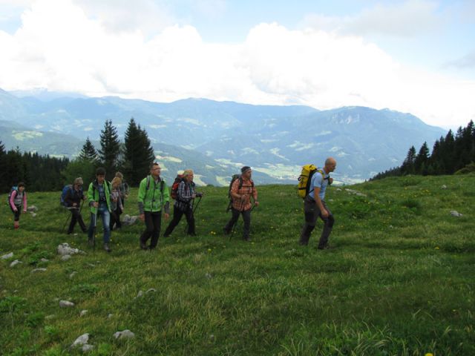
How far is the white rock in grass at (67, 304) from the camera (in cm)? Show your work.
Endpoints: (58, 303), (74, 303)
Physical span ≈ 32.5 cm
Apparent span = 74 - 58 = 16 px
Focal length ≈ 320 px
Depth = focal length * physical span / apparent span = 320 * 32.5 / 16 = 650.0 cm
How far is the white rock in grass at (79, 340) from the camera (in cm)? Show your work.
Endpoints: (71, 344), (89, 337)
Physical span ≈ 28.1 cm
Apparent span = sqrt((89 - 71)^2 + (344 - 337)^2) = 19 px
Depth = focal length * physical span / apparent span = 320 * 28.1 / 19 = 473.3 cm
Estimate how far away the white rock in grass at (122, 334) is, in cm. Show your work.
Endpoints: (113, 335), (134, 334)
Physical span ≈ 33.2 cm
Apparent span = sqrt((134 - 113)^2 + (335 - 334)^2) = 21 px
Depth = focal length * physical span / apparent span = 320 * 33.2 / 21 = 505.9 cm
